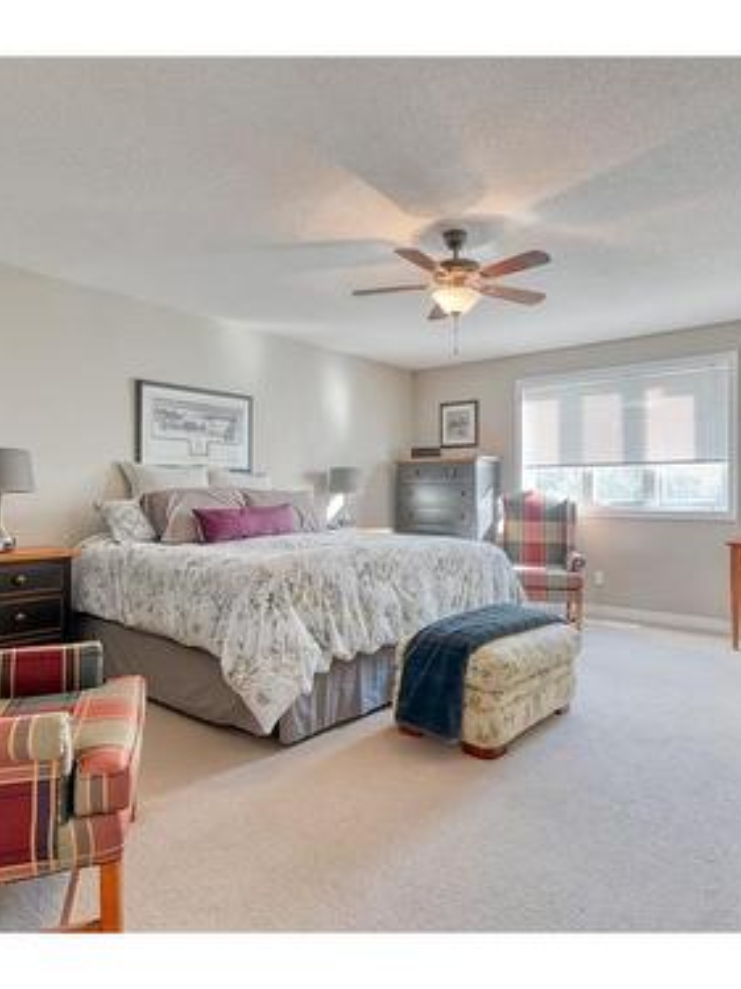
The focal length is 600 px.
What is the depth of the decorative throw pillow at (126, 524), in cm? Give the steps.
Edge pixels: (97, 503), (156, 539)
Real size ≈ 42.3 cm
Apparent size = √((156 - 97)² + (539 - 503)²) = 69 px
Depth = focal length × real size / apparent size = 600 × 42.3 / 69 = 367.8 cm
